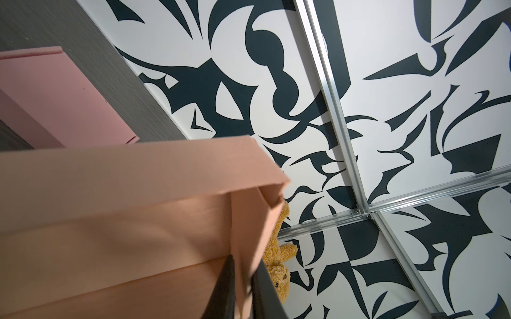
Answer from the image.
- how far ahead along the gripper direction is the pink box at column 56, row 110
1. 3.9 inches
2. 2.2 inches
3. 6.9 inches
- 3. 6.9 inches
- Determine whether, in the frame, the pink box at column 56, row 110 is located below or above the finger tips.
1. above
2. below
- 1. above
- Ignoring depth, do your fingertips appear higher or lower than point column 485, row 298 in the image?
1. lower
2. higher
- 2. higher
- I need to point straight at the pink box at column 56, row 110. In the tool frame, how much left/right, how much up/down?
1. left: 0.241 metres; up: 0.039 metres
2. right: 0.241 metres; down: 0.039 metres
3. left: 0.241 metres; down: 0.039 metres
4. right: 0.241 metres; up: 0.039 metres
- 1. left: 0.241 metres; up: 0.039 metres
